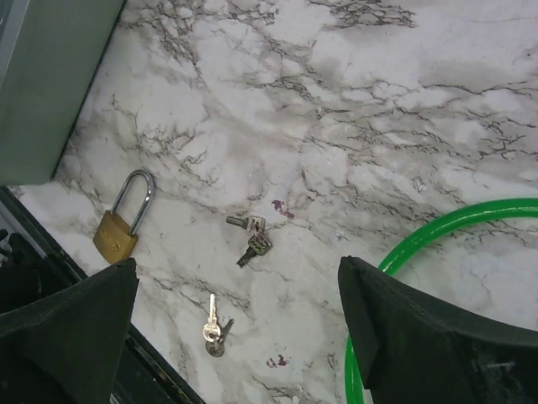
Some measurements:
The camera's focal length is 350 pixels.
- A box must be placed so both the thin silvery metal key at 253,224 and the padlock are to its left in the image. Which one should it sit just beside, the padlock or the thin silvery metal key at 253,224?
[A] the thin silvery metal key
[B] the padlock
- [A]
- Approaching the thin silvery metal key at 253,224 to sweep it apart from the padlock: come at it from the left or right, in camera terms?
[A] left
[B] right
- [A]
